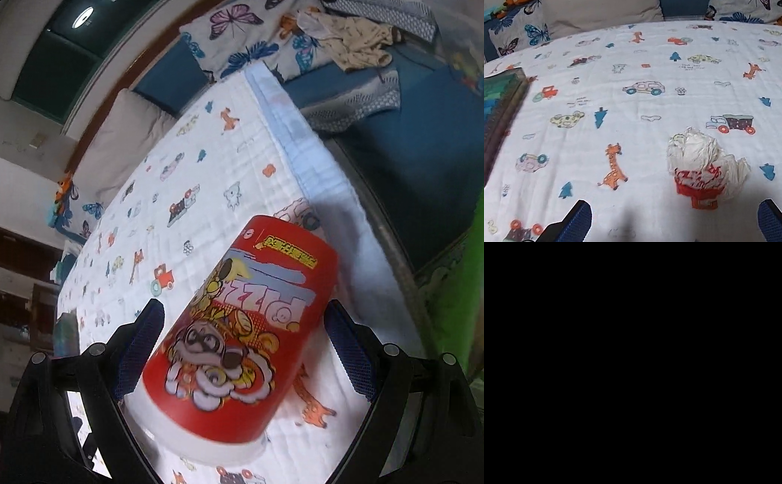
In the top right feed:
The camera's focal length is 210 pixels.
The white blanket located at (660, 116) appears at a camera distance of 9.3 inches.
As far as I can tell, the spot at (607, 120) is 9.7 inches from the camera.
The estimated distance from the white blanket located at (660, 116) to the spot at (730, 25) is 13.0 inches.
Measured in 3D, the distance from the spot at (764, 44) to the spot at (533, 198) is 17.8 inches.
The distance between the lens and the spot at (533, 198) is 7.5 inches.
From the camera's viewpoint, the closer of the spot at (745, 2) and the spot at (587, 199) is the spot at (587, 199).
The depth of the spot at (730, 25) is 16.1 inches.
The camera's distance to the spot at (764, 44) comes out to 13.3 inches.
